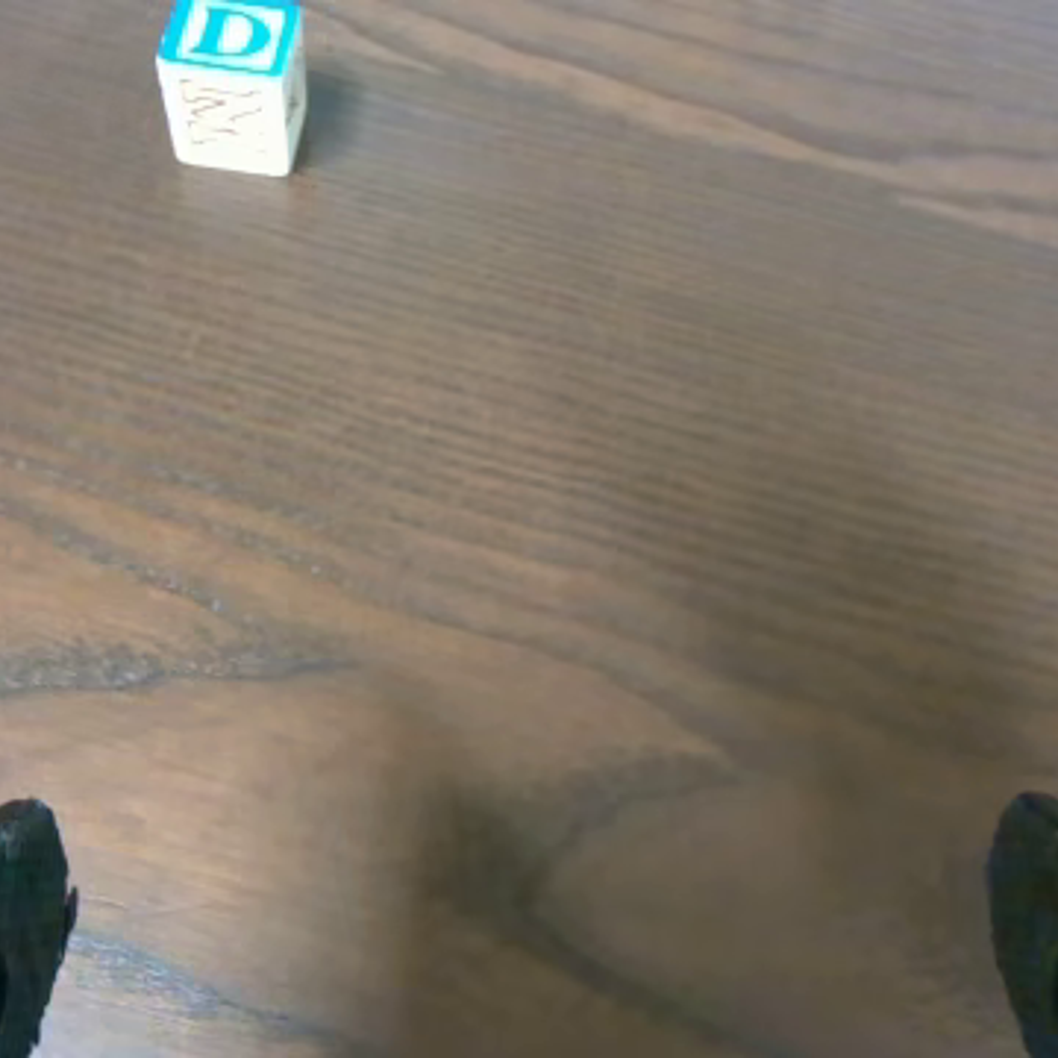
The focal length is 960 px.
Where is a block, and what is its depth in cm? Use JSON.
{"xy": [233, 60], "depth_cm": 22.3}
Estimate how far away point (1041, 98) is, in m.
0.31
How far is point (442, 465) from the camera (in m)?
0.21
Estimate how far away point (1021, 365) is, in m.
0.25
